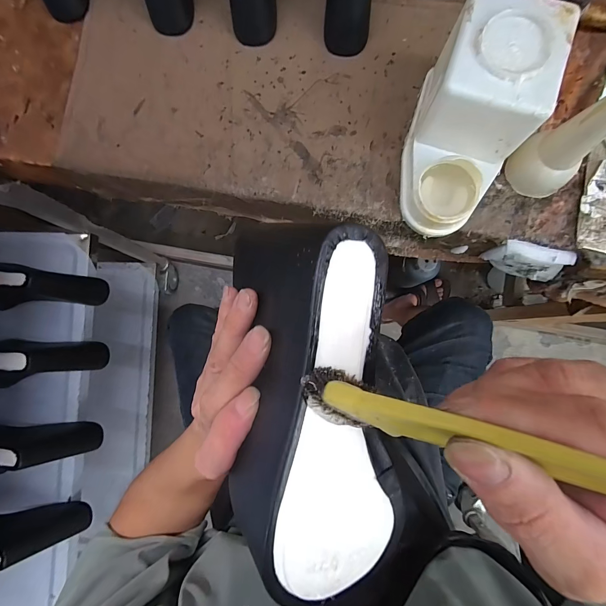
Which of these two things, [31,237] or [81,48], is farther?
[31,237]

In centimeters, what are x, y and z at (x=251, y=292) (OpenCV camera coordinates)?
(-2.9, -0.6, 18.0)

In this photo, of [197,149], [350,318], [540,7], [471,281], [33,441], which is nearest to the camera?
[350,318]

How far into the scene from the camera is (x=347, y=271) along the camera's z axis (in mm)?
142

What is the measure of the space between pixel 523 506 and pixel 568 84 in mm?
513

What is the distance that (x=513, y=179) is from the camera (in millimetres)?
387

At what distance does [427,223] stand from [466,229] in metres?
0.060

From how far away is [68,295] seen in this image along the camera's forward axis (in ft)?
1.973

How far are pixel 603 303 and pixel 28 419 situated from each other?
1.009 m

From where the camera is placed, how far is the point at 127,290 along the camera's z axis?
0.905m

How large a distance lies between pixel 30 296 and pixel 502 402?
728mm

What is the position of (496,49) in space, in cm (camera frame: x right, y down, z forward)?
(17.1, -22.5, 28.7)

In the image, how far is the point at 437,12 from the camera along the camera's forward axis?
413 millimetres

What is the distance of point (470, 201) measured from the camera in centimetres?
36.4

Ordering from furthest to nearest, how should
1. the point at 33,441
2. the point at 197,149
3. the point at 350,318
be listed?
the point at 33,441 → the point at 197,149 → the point at 350,318

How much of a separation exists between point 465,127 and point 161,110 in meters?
0.358

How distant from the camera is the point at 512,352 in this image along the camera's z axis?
1043mm

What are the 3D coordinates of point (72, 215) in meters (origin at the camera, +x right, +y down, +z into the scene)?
(-0.432, -0.164, 0.598)

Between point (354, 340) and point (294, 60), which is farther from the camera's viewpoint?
point (294, 60)

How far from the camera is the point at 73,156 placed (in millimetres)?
409

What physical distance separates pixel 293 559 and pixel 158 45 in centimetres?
55.4

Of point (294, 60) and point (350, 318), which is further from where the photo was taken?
point (294, 60)

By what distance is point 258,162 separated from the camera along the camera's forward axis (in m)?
0.401
